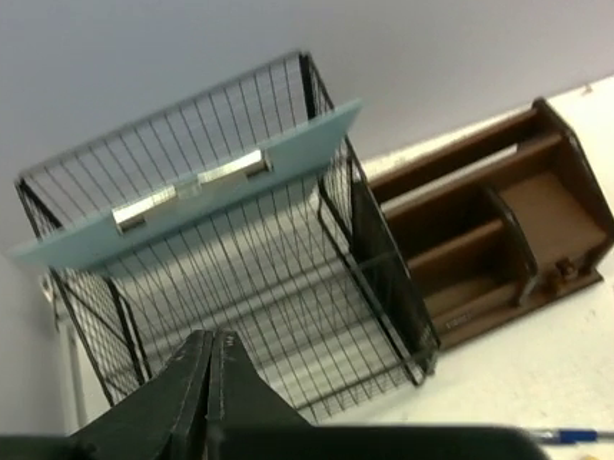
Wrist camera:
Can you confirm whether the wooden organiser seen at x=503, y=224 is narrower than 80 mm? No.
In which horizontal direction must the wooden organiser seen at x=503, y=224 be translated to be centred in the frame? left
